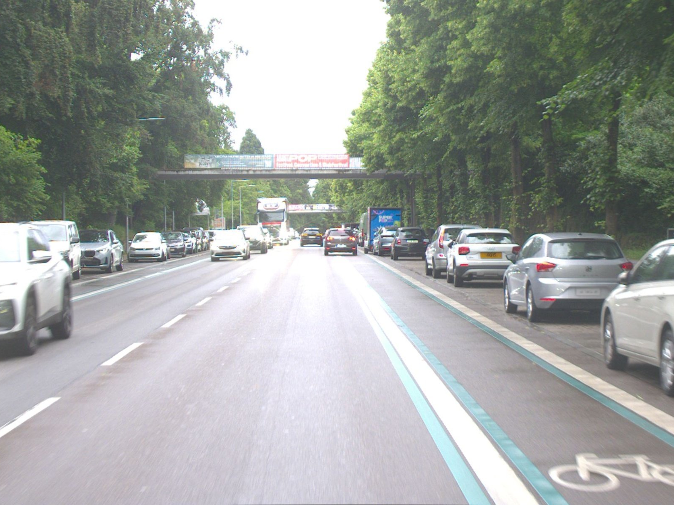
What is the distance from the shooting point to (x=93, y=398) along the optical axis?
41.2ft

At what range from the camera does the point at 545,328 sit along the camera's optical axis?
21.4 metres

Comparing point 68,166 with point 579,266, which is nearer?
point 579,266

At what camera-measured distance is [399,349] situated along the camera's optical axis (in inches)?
697

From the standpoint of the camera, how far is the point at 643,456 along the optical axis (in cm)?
968

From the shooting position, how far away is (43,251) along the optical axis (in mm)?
18807

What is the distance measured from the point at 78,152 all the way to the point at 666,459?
55307 mm

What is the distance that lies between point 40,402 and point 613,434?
195 inches

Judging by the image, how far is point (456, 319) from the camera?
2334cm

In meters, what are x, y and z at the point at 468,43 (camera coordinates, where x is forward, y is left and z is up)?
(41.67, -3.80, 6.02)

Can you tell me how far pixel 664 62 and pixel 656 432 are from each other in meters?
17.5

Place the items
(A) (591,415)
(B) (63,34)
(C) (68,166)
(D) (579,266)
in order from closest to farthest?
(A) (591,415) < (D) (579,266) < (B) (63,34) < (C) (68,166)

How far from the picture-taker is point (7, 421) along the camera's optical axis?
1112cm

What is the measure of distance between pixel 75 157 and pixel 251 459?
2160 inches

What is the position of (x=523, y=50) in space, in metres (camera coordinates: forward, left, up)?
(36.66, -4.74, 5.10)

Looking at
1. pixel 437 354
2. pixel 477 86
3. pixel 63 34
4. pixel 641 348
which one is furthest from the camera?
pixel 477 86

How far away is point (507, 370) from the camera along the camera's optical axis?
15186mm

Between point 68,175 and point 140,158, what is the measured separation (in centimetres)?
1263

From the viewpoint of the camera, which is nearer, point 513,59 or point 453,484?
point 453,484

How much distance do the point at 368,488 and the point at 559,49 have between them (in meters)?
29.7

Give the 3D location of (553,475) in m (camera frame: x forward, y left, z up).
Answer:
(8.87, -1.33, -1.37)

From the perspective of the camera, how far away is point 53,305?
18.1 meters

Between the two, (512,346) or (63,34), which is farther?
(63,34)
